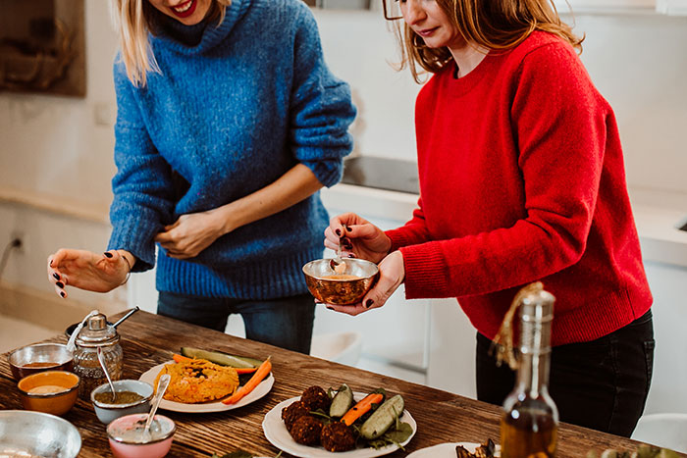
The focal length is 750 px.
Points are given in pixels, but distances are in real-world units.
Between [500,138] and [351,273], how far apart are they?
0.35 metres

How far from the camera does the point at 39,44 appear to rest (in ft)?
11.1

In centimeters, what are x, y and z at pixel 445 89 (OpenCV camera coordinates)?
(20, -27, 147)

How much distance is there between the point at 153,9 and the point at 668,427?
1498 mm

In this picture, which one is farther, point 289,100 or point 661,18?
point 661,18

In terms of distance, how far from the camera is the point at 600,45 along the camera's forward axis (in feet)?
8.46

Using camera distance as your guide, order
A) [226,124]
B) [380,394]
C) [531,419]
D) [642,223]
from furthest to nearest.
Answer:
[642,223], [226,124], [380,394], [531,419]

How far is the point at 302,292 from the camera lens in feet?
5.83

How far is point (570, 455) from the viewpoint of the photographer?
1099mm

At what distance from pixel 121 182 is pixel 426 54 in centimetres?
77

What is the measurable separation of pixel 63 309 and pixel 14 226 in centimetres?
49

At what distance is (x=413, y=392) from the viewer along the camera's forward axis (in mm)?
1310

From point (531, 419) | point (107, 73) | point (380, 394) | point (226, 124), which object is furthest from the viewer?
point (107, 73)

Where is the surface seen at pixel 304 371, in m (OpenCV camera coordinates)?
(-0.07, 0.26, 1.39)

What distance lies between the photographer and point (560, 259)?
1237 millimetres

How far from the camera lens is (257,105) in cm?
167

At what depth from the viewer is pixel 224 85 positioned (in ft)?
5.47

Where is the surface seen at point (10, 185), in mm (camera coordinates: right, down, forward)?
(-1660, -215, 3748)

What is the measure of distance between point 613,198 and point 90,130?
2.68 metres

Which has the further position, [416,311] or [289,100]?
[416,311]

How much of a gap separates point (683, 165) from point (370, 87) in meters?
1.22

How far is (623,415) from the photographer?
1.40 m

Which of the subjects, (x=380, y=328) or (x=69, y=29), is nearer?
(x=380, y=328)
